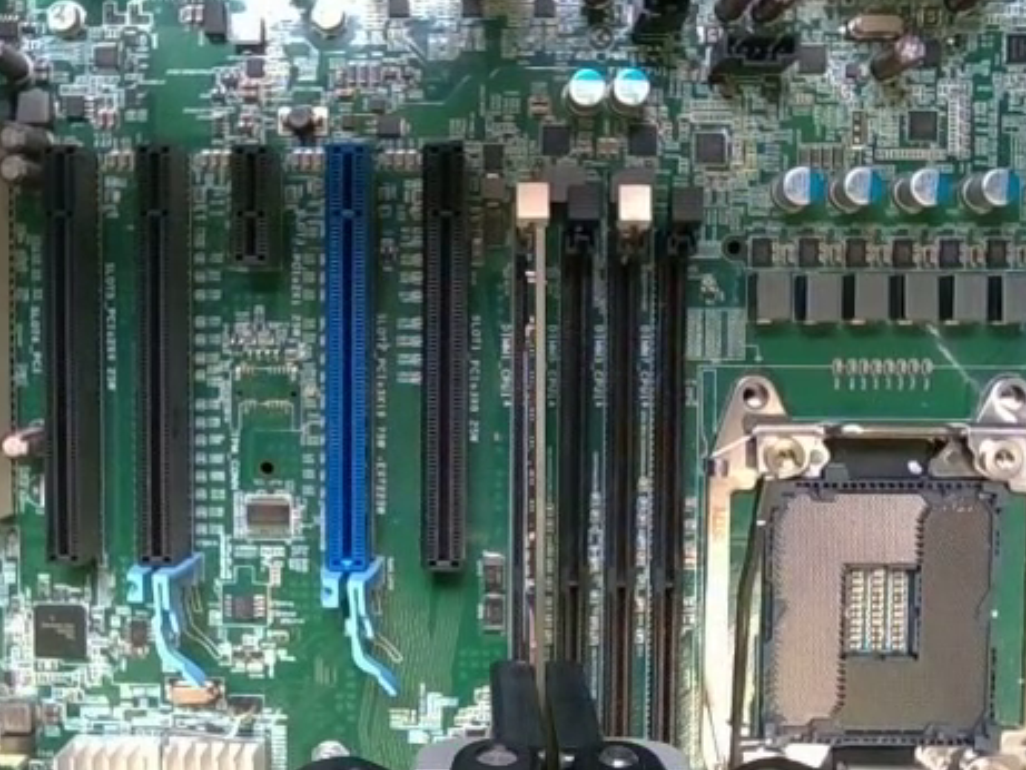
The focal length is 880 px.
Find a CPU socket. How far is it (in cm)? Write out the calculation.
Position in the image: (871, 597)
Edges: (874, 741), (879, 481)
Apparent size = √((879 − 874)² + (741 − 481)²) = 260 px
Real size ≈ 5.8 cm
Depth = focal length × real size ÷ apparent size = 880 × 5.8 ÷ 260 = 19.6 cm
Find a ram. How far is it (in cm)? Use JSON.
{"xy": [528, 439], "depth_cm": 19.3}
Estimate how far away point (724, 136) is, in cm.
19.1
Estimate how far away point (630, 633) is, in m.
0.193
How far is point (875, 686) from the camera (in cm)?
19.2
